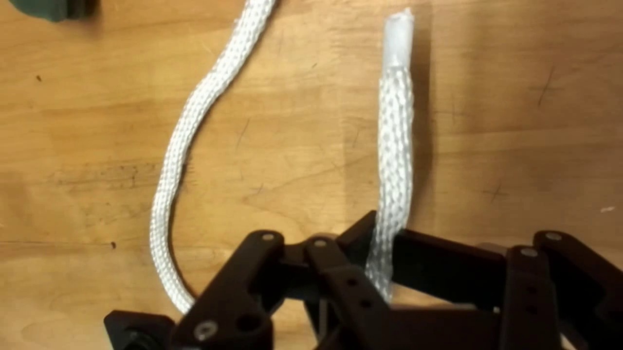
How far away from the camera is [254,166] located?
24.3 centimetres

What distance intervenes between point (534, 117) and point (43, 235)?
1.333 feet

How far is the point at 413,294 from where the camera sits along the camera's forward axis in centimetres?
13.1

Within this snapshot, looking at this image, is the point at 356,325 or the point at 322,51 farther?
the point at 322,51

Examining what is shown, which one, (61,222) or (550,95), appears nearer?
(550,95)

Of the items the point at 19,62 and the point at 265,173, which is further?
the point at 19,62

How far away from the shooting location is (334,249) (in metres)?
0.121

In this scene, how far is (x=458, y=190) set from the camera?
0.207 m

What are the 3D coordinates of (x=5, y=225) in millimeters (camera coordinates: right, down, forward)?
(-302, 47, 350)

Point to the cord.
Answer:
(396, 131)

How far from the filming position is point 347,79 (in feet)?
0.677

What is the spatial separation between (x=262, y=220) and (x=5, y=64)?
0.241m

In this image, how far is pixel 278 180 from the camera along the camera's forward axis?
0.792ft

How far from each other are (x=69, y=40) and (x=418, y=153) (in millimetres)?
255

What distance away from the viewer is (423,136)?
0.203 meters

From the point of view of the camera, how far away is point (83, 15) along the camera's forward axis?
24.0cm

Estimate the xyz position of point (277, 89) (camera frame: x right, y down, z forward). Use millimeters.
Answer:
(-22, -54, 221)

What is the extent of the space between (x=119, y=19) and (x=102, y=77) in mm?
44
